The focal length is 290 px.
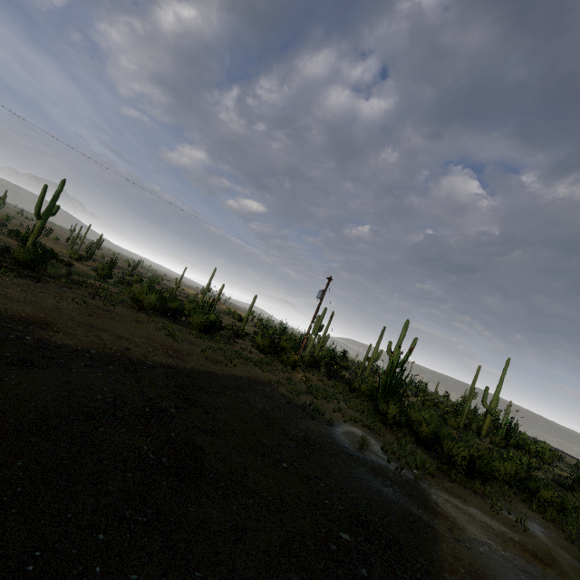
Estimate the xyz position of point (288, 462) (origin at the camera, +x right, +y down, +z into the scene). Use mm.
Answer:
(-34, 4288, 7203)

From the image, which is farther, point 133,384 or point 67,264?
point 67,264

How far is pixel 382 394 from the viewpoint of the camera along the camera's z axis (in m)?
21.7

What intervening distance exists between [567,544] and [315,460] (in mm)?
11062

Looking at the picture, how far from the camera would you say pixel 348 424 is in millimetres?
14164

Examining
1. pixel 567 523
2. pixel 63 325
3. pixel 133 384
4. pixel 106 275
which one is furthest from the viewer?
pixel 106 275

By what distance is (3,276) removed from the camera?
12195 mm

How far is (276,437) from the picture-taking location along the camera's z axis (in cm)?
849

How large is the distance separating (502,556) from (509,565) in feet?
1.03

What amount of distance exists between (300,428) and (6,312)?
387 inches

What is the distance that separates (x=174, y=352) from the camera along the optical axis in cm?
1315

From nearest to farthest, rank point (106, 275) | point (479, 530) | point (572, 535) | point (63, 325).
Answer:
1. point (479, 530)
2. point (63, 325)
3. point (572, 535)
4. point (106, 275)

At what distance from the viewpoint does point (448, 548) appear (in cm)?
661

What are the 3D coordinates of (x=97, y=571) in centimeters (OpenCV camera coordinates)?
(-194, 283, 292)

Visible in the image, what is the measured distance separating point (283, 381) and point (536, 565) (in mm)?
12072

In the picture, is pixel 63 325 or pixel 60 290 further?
pixel 60 290

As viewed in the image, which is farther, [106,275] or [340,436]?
[106,275]

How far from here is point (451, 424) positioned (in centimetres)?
3128

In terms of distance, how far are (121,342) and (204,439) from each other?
6.47 m

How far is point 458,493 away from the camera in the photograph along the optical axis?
11.1 m

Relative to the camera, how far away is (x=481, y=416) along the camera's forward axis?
79.4 meters

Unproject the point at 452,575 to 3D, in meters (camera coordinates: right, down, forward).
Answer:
(3.16, 5.56, 5.64)

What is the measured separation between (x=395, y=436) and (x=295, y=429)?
8.48 metres
